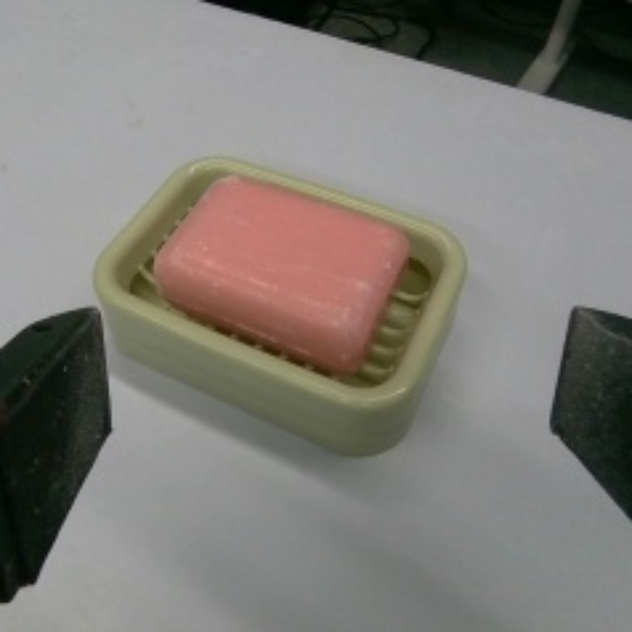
Tell me if the pink soap bar would slide into a 94 mm opening without touching the sides. Reply YES or NO.
YES
Depth of the pale green soap dish from the viewer (millimetres)? Digits only.
176
In this picture, how far from the camera is the pink soap bar (millimetres)? Digits only.
190
how wide would u say the pale green soap dish is
In millimetres, please. Digits only.
123
